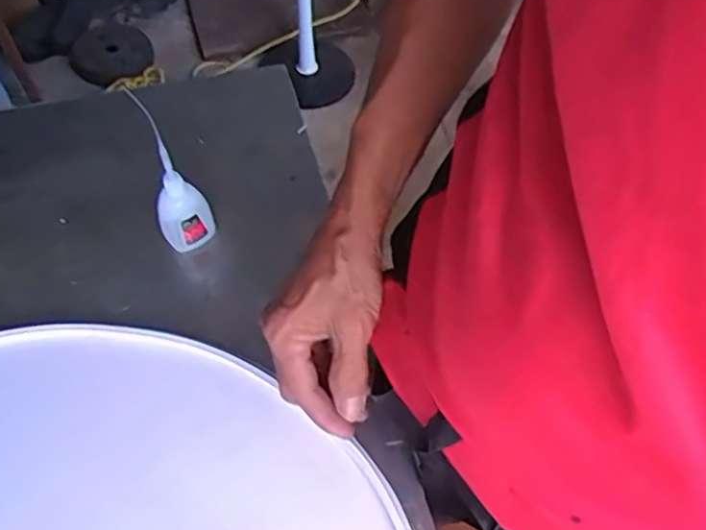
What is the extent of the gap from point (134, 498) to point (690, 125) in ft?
1.401

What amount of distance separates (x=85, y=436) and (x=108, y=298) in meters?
0.126

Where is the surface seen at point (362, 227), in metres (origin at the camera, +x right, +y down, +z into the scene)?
(0.006, -0.023, 0.393)

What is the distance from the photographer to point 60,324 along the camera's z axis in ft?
1.714

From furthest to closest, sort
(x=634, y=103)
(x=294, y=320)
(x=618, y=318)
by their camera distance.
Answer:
(x=294, y=320) > (x=618, y=318) > (x=634, y=103)

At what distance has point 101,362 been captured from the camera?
0.504m

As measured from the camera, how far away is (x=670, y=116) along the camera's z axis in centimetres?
18.0

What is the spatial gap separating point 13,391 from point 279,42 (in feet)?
5.320

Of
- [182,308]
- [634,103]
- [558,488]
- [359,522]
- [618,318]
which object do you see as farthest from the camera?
[182,308]

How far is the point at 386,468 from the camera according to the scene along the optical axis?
463 millimetres

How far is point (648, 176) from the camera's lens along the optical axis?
0.194m

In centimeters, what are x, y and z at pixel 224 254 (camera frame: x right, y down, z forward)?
(-11.7, -0.8, 58.2)

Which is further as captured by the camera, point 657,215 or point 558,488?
point 558,488

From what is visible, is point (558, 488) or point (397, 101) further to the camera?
point (397, 101)

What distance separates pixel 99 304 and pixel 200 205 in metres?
0.120

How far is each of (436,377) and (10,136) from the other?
1.738ft

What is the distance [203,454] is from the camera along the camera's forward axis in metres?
0.470

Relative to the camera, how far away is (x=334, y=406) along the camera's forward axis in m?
0.402

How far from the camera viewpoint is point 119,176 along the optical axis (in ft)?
2.006

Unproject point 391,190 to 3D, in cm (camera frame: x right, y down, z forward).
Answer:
(2.5, -4.7, 40.5)

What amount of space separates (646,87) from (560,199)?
7.9 cm

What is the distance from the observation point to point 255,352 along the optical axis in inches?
21.35

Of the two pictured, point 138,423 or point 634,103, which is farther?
point 138,423
